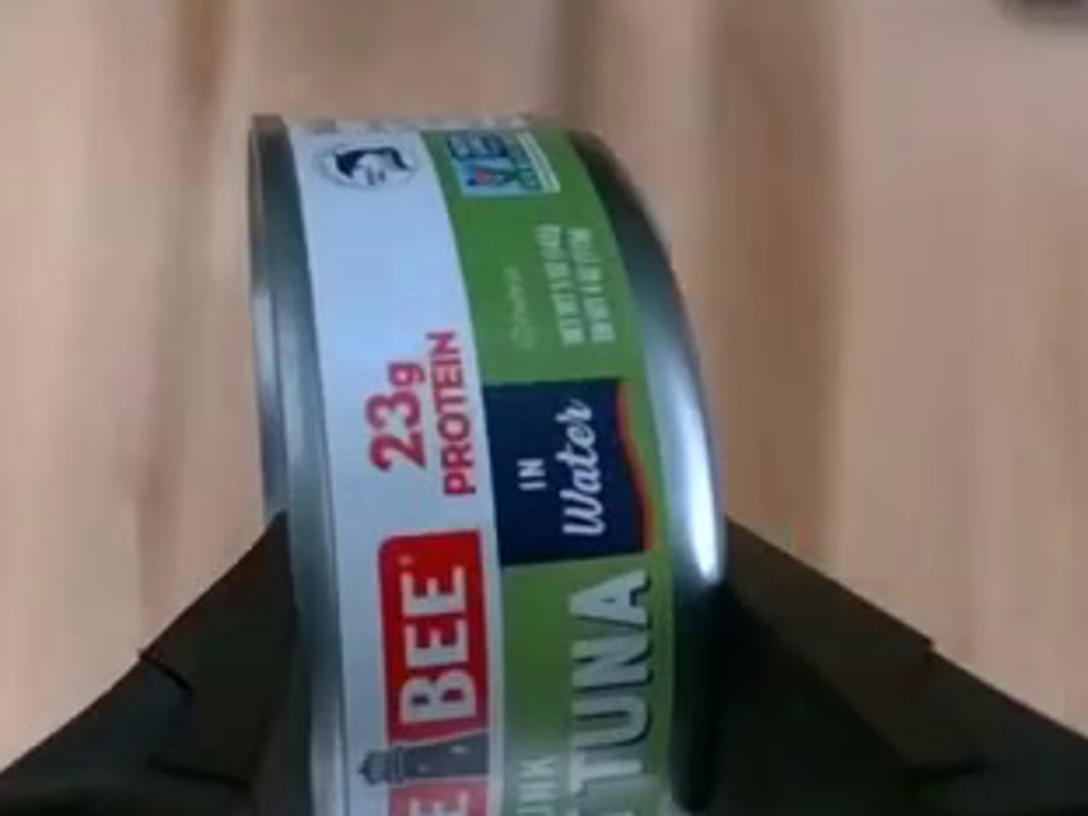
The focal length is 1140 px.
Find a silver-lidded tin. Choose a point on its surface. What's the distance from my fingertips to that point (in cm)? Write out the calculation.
Where the fingertips would meet: pixel (526, 564), depth ≈ 10.9 cm
Silver-lidded tin: pixel (474, 348), depth ≈ 8.9 cm
Ahead = object depth - fingertip depth = 8.9 - 10.9 = -2.0 cm
Right of the fingertips ≈ -0.6 cm
Down from the fingertips ≈ -2.0 cm
Total distance = sqrt(ahead^2 + right^2 + down^2) = sqrt((-2.0)^2 + (-0.6)^2 + (-2.0)^2) = 2.9 cm
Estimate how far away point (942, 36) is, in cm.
32.9
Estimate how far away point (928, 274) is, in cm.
32.3
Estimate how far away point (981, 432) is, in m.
0.319
